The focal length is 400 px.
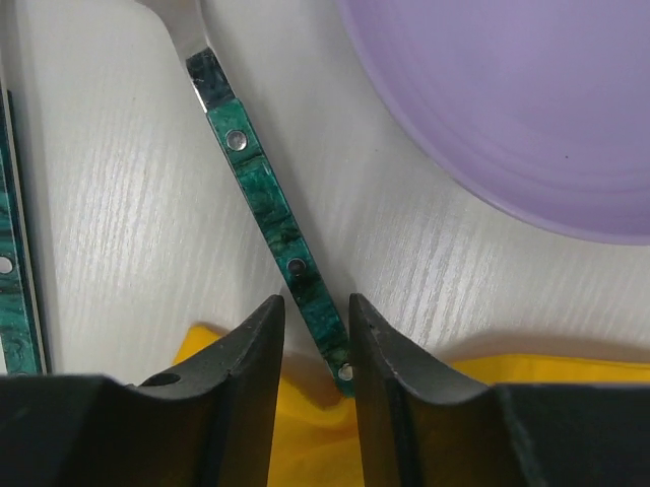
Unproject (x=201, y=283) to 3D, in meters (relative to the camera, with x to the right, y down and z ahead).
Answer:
(-0.046, 0.014, 0.147)

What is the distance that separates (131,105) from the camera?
133 mm

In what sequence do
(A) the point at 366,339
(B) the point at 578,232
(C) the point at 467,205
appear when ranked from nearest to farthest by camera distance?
(A) the point at 366,339 → (B) the point at 578,232 → (C) the point at 467,205

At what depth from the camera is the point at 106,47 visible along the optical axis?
12.9 centimetres

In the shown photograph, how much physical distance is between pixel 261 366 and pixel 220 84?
9.0cm

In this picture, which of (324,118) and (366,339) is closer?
(366,339)

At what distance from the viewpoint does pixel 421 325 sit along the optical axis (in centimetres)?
15.2

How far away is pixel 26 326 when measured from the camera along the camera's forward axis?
143 millimetres

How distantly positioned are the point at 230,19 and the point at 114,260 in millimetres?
93

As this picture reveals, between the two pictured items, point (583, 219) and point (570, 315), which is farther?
point (570, 315)

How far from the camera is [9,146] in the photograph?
13.1cm

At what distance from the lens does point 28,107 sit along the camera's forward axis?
0.434 ft

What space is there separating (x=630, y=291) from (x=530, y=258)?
1.67 inches

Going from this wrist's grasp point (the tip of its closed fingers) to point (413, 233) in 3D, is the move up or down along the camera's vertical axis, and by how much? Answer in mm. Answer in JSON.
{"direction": "up", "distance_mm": 25}

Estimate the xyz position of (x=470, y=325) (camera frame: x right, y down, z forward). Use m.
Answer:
(0.056, 0.030, 0.152)

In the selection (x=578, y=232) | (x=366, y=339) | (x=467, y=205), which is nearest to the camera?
(x=366, y=339)

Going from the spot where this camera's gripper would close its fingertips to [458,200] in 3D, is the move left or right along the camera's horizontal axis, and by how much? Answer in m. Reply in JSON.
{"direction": "right", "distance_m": 0.051}

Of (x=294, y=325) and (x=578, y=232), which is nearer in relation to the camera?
(x=578, y=232)

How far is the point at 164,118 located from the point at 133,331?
0.261 feet

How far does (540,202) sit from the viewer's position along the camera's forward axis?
0.131 meters

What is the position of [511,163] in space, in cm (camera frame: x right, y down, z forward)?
(6.4, -2.9, 13.6)

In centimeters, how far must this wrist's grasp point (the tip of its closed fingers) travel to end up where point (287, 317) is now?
1.2

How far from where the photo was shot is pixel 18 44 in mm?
128

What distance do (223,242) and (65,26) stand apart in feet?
0.282

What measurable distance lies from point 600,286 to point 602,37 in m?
0.088

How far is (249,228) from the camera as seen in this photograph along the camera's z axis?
0.468 ft

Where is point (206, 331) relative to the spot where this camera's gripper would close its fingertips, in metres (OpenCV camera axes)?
(-0.041, 0.012, 0.000)
